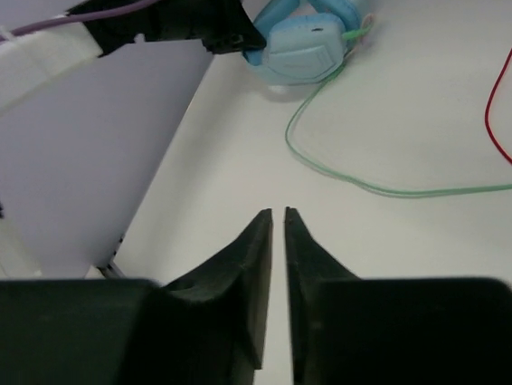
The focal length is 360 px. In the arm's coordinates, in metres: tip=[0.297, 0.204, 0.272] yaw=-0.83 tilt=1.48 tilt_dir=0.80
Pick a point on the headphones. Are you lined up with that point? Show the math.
Headphones: pixel (308, 45)
Where the gripper would land if lowered vertically: (455, 313)
Gap right in the image ≈ -0.083 m
Gap up in the image ≈ 0.347 m
Image right, in the arm's axes = (cos(yaw), sin(yaw)) = (cos(-0.83), sin(-0.83)) = (0.675, -0.738)
Image up, in the arm's axes = (-sin(yaw), cos(yaw)) = (0.738, 0.675)
Move = gap right × image right + gap up × image up = -0.083 × (0.675, -0.738) + 0.347 × (0.738, 0.675) = (0.200, 0.295) m
New position = tip + move = (0.297, 0.204) + (0.200, 0.295) = (0.497, 0.499) m
Length of the move = √(0.200² + 0.295²) = 0.356 m
Lined up (within 0.02 m)? 0.356 ≥ 0.02, so no
